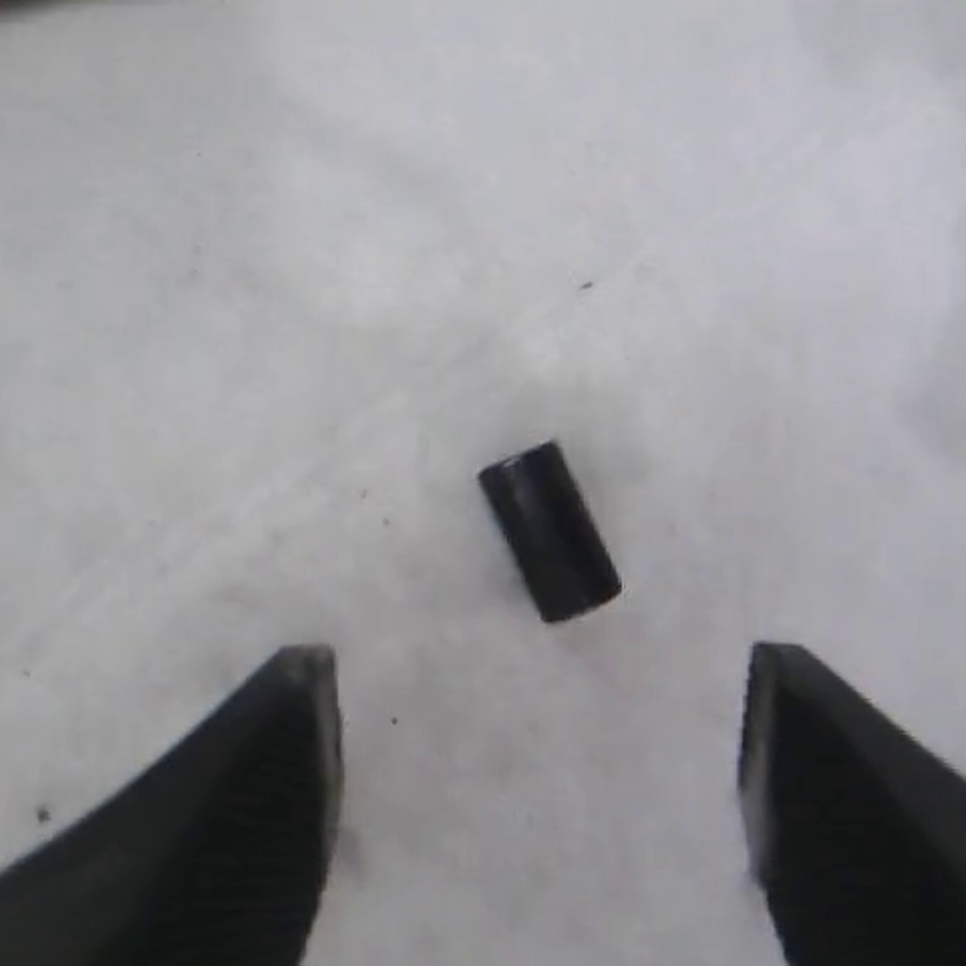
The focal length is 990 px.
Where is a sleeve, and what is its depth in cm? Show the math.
Pixel: (550, 532)
Endpoints: (515, 456), (587, 613)
Apparent size = √((587 - 515)² + (613 - 456)²) = 173 px
Real size ≈ 3.9 cm
Depth = focal length · real size / apparent size = 990 · 3.9 / 173 = 22.3 cm
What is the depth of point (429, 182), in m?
0.235
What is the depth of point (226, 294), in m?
0.210
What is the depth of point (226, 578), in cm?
19.7
